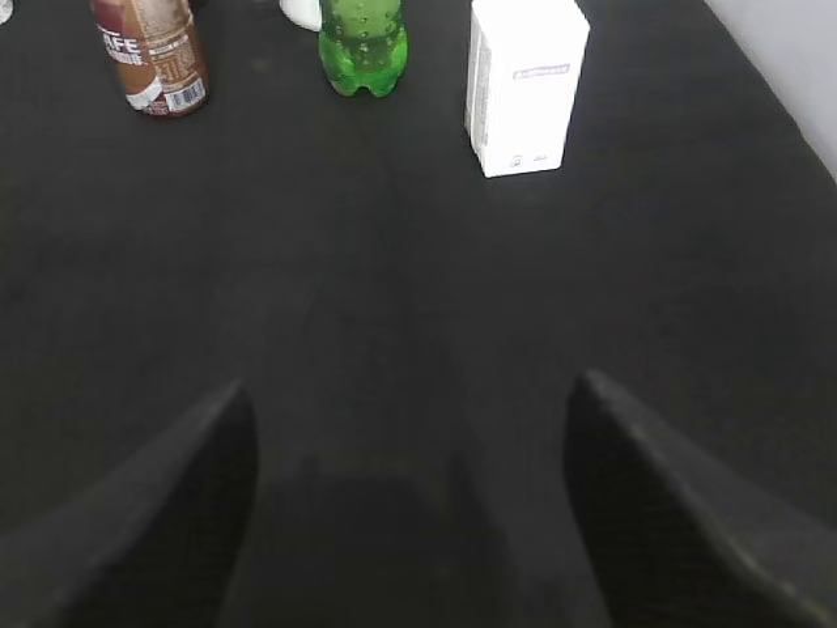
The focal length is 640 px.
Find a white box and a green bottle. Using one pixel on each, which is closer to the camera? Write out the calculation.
White box: pixel (526, 81), depth ≈ 32.4 cm
Green bottle: pixel (364, 45), depth ≈ 38.9 cm
Compare the depths: 32.4 < 38.9
Closer: white box
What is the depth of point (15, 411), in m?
0.29
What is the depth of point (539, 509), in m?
0.26
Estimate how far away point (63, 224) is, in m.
0.35
